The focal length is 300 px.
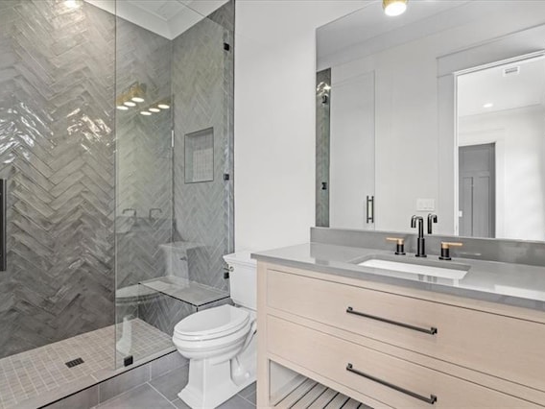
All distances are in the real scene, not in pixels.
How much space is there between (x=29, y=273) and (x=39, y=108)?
123 centimetres

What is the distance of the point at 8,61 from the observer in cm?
214

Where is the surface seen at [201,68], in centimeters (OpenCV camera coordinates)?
(-64, -122, 268)

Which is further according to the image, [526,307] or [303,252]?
[303,252]

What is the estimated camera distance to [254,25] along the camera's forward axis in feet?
7.36

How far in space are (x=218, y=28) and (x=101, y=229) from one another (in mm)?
2002

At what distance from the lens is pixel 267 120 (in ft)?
7.06

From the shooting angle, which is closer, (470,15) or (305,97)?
(470,15)

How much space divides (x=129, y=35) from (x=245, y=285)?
2.30 m

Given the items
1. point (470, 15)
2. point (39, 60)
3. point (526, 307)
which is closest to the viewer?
point (526, 307)

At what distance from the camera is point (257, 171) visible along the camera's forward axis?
7.34 ft

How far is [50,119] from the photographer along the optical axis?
234 cm

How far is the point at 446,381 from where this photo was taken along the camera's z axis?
85 cm

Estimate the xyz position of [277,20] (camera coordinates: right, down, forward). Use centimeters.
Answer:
(4, -128, 206)

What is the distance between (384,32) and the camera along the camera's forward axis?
1564mm

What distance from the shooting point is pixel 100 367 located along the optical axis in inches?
78.3

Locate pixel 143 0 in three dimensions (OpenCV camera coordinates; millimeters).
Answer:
(-1113, -1765, 2598)

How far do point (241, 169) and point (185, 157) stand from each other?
67 cm

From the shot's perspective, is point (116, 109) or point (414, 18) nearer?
point (414, 18)

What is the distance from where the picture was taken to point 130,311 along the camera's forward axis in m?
2.39

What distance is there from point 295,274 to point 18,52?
255cm

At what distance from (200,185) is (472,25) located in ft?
7.10

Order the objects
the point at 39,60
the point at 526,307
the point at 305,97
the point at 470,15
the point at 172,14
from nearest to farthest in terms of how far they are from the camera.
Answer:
the point at 526,307 < the point at 470,15 < the point at 305,97 < the point at 39,60 < the point at 172,14
